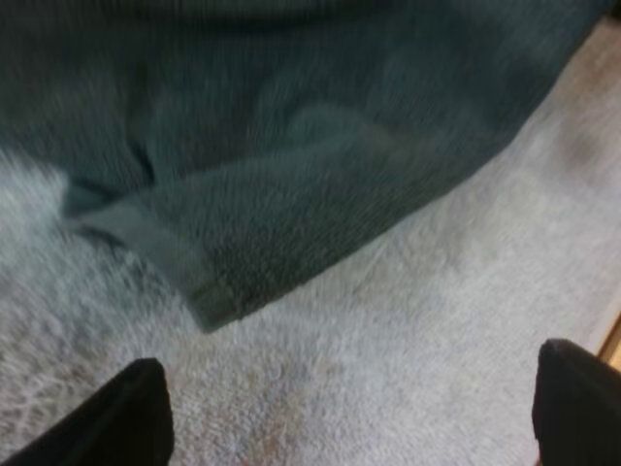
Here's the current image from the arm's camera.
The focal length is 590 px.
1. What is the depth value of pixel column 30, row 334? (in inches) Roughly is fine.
7 in
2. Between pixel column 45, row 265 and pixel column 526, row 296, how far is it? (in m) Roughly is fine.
0.16 m
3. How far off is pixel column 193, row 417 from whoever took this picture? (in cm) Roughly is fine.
18 cm
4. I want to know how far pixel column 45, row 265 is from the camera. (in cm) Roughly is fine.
17 cm
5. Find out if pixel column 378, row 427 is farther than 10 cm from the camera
yep
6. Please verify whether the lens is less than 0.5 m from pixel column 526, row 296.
yep
